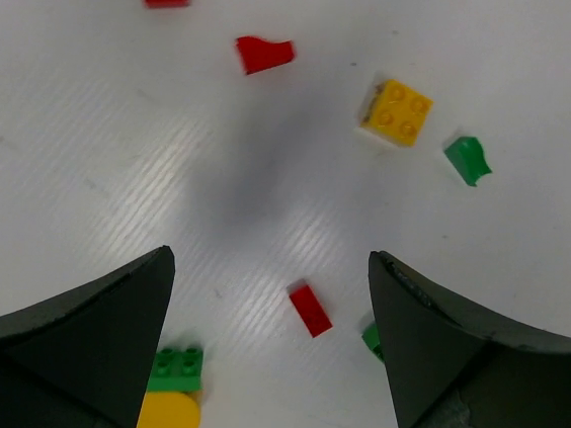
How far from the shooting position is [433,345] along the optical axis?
87 mm

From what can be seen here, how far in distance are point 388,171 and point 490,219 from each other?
0.086 m

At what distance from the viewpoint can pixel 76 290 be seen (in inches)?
3.96

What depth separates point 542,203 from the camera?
0.286m

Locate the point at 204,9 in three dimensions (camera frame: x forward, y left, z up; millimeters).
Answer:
(233, 48, 121)

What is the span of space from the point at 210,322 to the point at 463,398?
0.712ft

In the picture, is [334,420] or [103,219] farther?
[334,420]

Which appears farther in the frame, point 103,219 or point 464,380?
point 103,219

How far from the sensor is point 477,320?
0.274 ft

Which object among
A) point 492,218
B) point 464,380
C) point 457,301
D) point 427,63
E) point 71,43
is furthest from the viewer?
point 492,218

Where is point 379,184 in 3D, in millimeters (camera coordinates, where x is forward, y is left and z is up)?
(267, -63, 20)

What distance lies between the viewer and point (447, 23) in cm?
25.3

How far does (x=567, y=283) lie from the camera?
0.990 feet

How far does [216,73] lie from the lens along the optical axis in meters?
0.240

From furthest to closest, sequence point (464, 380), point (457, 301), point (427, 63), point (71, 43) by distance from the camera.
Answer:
point (427, 63) > point (71, 43) > point (457, 301) > point (464, 380)

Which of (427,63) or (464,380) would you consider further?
(427,63)

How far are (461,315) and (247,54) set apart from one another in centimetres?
19.3

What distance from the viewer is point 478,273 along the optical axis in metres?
0.290

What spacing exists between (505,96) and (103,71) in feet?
0.854

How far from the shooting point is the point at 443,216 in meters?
0.277

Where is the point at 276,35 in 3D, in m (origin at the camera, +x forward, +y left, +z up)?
(0.241, 0.005, 0.109)

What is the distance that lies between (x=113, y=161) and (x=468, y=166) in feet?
0.742

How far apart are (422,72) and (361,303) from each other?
162 mm
